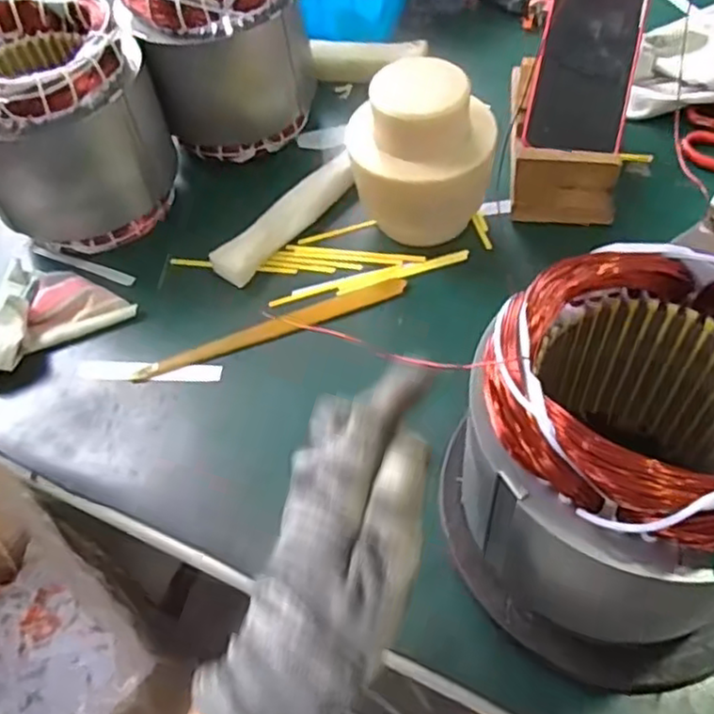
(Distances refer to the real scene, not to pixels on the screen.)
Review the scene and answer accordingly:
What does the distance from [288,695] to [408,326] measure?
0.31 m

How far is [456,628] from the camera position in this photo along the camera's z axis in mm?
397

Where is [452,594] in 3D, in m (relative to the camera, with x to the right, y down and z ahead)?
(0.055, 0.136, 0.403)

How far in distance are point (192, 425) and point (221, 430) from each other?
2.1 cm

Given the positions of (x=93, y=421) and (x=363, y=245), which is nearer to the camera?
(x=93, y=421)

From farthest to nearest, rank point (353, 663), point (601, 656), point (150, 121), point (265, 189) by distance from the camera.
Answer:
point (265, 189), point (150, 121), point (601, 656), point (353, 663)

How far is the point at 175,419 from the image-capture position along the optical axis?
49.2 cm

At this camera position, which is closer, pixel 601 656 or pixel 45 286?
pixel 601 656

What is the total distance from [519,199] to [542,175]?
27 millimetres

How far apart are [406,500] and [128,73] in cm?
41.7

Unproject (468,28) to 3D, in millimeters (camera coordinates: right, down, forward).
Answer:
(124, -368, 743)

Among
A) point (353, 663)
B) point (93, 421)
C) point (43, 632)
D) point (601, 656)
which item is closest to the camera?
point (353, 663)

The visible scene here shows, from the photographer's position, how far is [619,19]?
0.54 meters

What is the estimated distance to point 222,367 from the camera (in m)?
0.51

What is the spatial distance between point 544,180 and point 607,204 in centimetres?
5.5

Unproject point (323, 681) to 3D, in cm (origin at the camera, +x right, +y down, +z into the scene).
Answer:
(-1.2, 11.4, 25.0)

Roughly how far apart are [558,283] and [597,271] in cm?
2.0

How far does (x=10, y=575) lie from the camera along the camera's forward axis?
3.166 ft

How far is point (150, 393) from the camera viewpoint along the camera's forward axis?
50.4cm

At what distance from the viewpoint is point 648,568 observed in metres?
0.27

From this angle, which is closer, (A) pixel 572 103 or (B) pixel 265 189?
(A) pixel 572 103

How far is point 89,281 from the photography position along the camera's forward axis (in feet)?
1.81

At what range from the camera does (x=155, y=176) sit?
1.851ft
